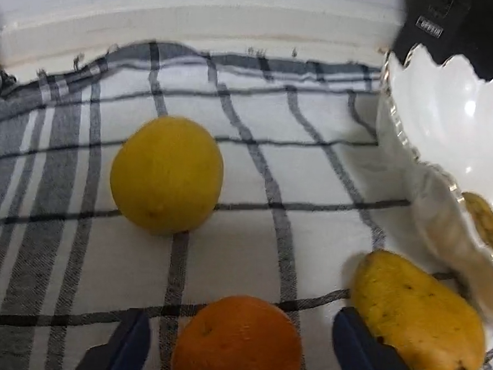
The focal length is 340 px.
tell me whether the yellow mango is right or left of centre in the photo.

Right

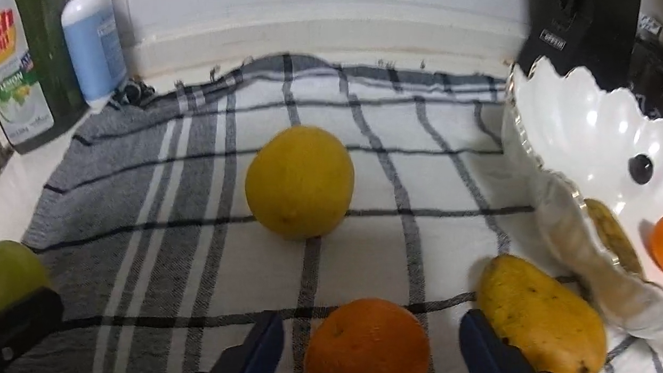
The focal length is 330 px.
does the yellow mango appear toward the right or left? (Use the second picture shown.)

Right

